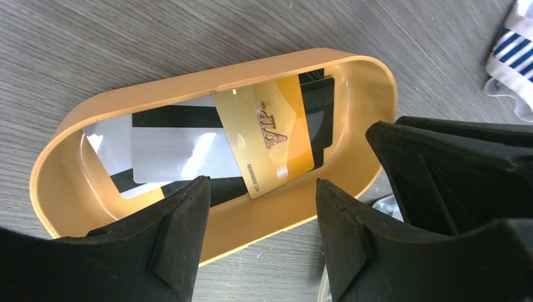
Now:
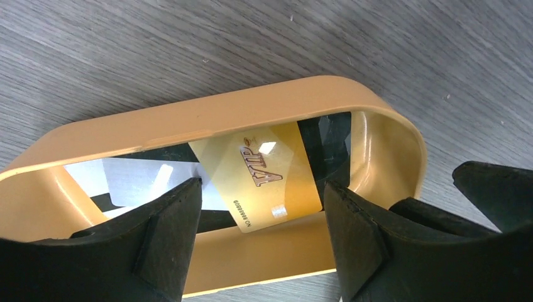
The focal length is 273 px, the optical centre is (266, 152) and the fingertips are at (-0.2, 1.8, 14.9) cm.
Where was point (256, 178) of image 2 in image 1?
[267, 140]
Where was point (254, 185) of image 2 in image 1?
[265, 148]
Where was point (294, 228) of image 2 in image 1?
[294, 188]
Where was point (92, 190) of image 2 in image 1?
[113, 168]
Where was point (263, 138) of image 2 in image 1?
[275, 101]
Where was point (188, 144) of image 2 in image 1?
[215, 107]
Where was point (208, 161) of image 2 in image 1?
[230, 126]
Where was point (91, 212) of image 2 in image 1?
[108, 198]
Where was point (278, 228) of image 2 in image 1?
[281, 189]
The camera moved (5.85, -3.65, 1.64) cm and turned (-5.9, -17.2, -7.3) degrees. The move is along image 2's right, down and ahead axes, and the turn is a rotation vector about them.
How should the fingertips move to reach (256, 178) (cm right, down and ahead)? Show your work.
Match in image 1: (267, 140)
Lens distortion: small
Without the rotation = (267, 140) rotated by (5.9, 17.2, 7.3) degrees = (355, 116)
Parallax in x = 355 - 256 = 99 px
Pixels from centre = 355 - 266 = 89 px
Depth = (focal length × move right - pixels from centre × move ahead) / parallax = (273 × 5.85 - 89 × 1.64) / 99 = (1597.05 - 145.96) / 99 = 1451.09 / 99 = 14.7 cm
Right of the camera = (x - centre x) × depth / focal length = (256 - 266) × 14.7 / 273 = -0.5 cm
Down from the camera = (y - centre y) × depth / focal length = (178 - 152) × 14.7 / 273 = 1.4 cm
From the fingertips = (right, down, depth) - fingertips = (-0.5, 1.4, 14.7) - (-0.2, 1.8, 14.9) = (-0.3, -0.4, -0.2) cm
If I closed now, would that point be between the fingertips? yes
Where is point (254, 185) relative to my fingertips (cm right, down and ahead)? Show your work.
Match in image 1: (265, 148)
Lens distortion: small
Without the rotation = (265, 148) rotated by (5.9, 17.2, 7.3) degrees = (352, 124)
Parallax in x = 352 - 254 = 98 px
Pixels from centre = 352 - 266 = 86 px
Depth = (focal length × move right - pixels from centre × move ahead) / parallax = (273 × 5.85 - 86 × 1.64) / 98 = (1597.05 - 141.04) / 98 = 1456.01 / 98 = 14.9 cm
Right of the camera = (x - centre x) × depth / focal length = (254 - 266) × 14.9 / 273 = -0.7 cm
Down from the camera = (y - centre y) × depth / focal length = (185 - 152) × 14.9 / 273 = 1.8 cm
From the fingertips = (right, down, depth) - fingertips = (-0.7, 1.8, 14.9) - (-0.2, 1.8, 14.9) = (-0.5, 0.0, 0.0) cm
If I closed now, would that point be between the fingertips? yes
